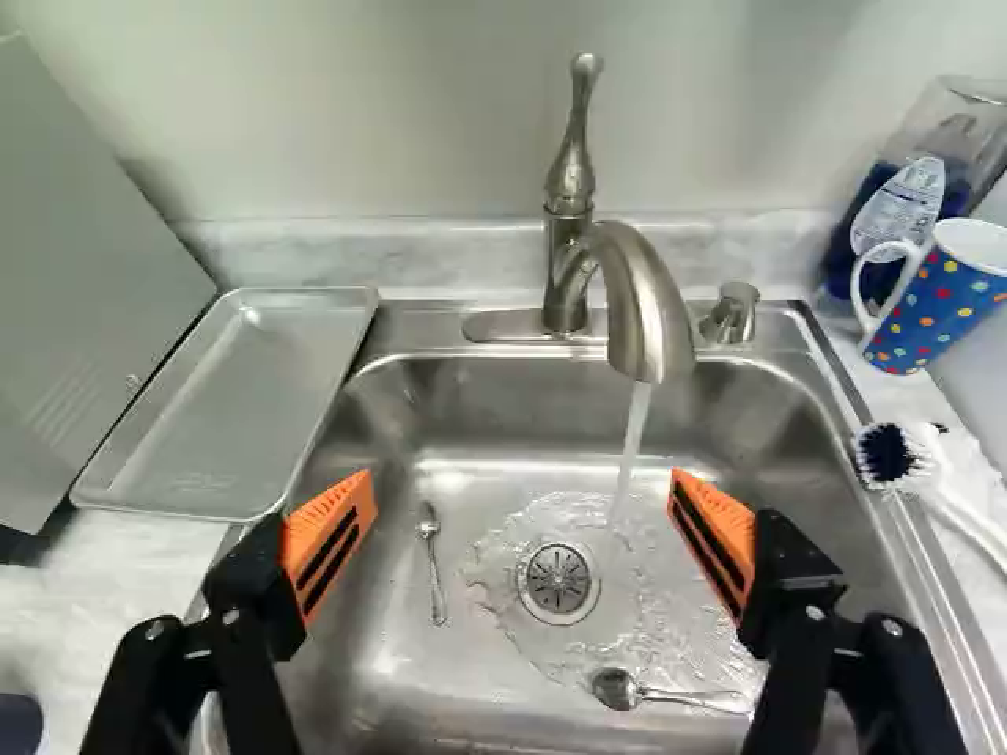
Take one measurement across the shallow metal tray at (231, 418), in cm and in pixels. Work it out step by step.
Physical span ≈ 32.4 cm
Edge pixels: (161, 513), (330, 288)
Span in pixels = sqrt((330 - 161)^2 + (513 - 288)^2) = 281 px
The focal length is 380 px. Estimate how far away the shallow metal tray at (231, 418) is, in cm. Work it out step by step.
Distance from the camera = focal length * physical span / span in pixels = 380 * 32.4 / 281 = 43.8 cm
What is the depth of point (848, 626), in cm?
10.4
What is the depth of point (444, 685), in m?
0.444
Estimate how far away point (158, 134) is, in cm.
42.0
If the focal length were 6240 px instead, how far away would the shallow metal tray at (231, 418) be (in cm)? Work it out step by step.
Distance from the camera = focal length * physical span / span in pixels = 6240 * 32.4 / 281 = 719.5 cm
